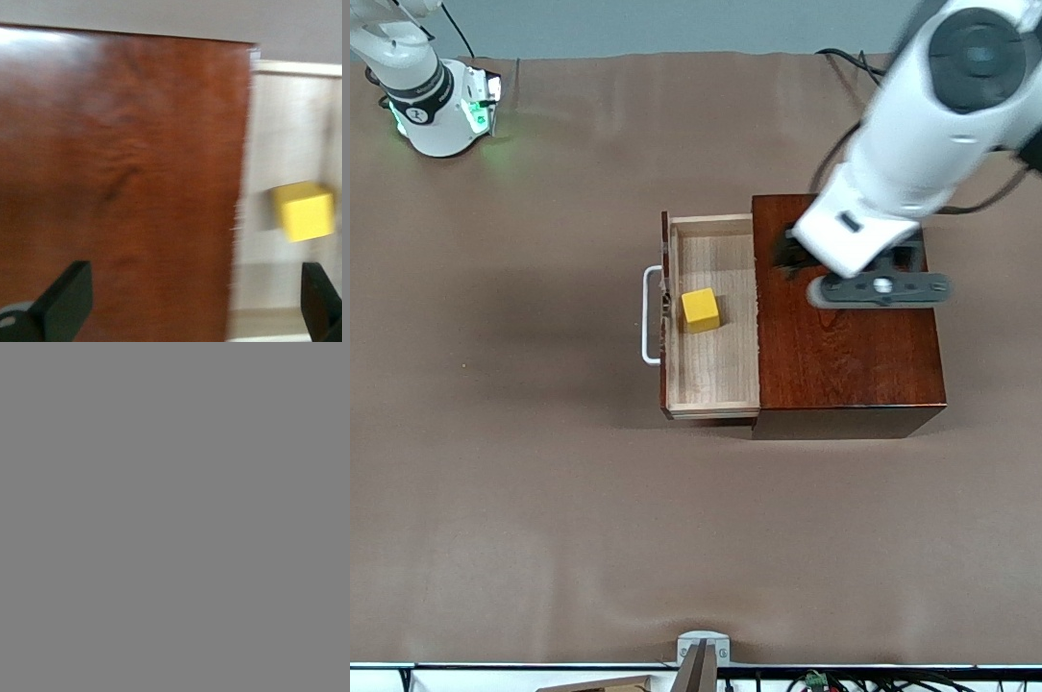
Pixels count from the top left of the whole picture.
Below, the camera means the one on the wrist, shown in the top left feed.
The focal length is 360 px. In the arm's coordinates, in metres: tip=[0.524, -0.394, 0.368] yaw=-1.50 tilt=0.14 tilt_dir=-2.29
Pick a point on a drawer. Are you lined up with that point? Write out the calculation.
Drawer: at (308, 151)
Where the gripper would land: (190, 183)
Gap right in the picture ~ 0.168 m
Gap up in the picture ~ -0.011 m (as if seen from straight overhead; perspective puts the point's pixel above the landing spot)
Picture right, in the arm's axes = (cos(yaw), sin(yaw)) = (cos(-1.50), sin(-1.50)) = (0.071, -0.997)
Picture up, in the arm's axes = (-sin(yaw), cos(yaw)) = (0.997, 0.071)
Move = gap right * picture right + gap up * picture up = 0.168 * (0.071, -0.997) + (-0.011) * (0.997, 0.071) = (0.001, -0.168) m
New position = tip + move = (0.524, -0.394) + (0.001, -0.168) = (0.525, -0.562) m
Length of the move = sqrt(0.001**2 + (-0.168)**2) = 0.168 m
Lined up (within 0.02 m)? 0.168 >= 0.02, so no
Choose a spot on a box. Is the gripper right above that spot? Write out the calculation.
Box: at (96, 188)
Where the gripper would land: (190, 183)
Gap right in the picture ~ -0.082 m
Gap up in the picture ~ -0.001 m
Picture right, in the arm's axes = (cos(yaw), sin(yaw)) = (cos(-1.50), sin(-1.50)) = (0.071, -0.997)
Picture up, in the arm's axes = (-sin(yaw), cos(yaw)) = (0.997, 0.071)
Move = gap right * picture right + gap up * picture up = -0.082 * (0.071, -0.997) + (-0.001) * (0.997, 0.071) = (-0.007, 0.082) m
New position = tip + move = (0.524, -0.394) + (-0.007, 0.082) = (0.517, -0.312) m
Length of the move = sqrt((-0.007)**2 + 0.082**2) = 0.082 m
Lined up (within 0.02 m)? 0.082 >= 0.02, so no
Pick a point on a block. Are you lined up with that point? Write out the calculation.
Block: at (303, 211)
Where the gripper would land: (190, 183)
Gap right in the picture ~ 0.133 m
Gap up in the picture ~ -0.065 m
Picture right, in the arm's axes = (cos(yaw), sin(yaw)) = (cos(-1.50), sin(-1.50)) = (0.071, -0.997)
Picture up, in the arm's axes = (-sin(yaw), cos(yaw)) = (0.997, 0.071)
Move = gap right * picture right + gap up * picture up = 0.133 * (0.071, -0.997) + (-0.065) * (0.997, 0.071) = (-0.055, -0.137) m
New position = tip + move = (0.524, -0.394) + (-0.055, -0.137) = (0.469, -0.531) m
Length of the move = sqrt((-0.055)**2 + (-0.137)**2) = 0.148 m
Lined up (within 0.02 m)? 0.148 >= 0.02, so no
